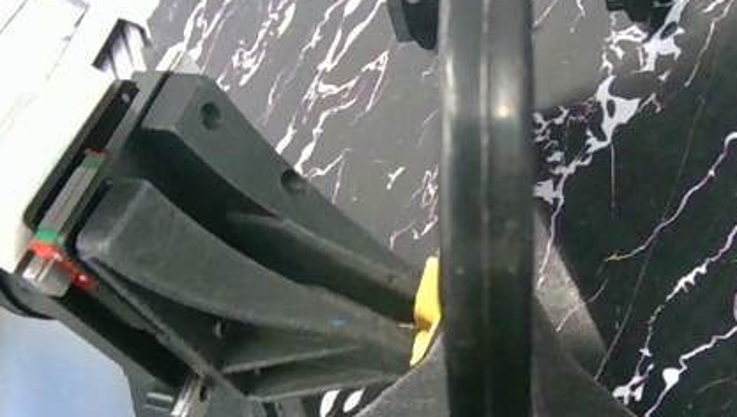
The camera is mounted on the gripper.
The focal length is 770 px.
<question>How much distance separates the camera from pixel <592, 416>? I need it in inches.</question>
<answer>3.3 in</answer>
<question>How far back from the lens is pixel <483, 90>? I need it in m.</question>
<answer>0.061 m</answer>
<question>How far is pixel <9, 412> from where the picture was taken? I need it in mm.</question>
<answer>800 mm</answer>
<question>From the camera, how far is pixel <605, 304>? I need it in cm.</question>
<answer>30.8 cm</answer>
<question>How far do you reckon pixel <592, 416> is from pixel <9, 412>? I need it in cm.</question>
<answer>82.0 cm</answer>
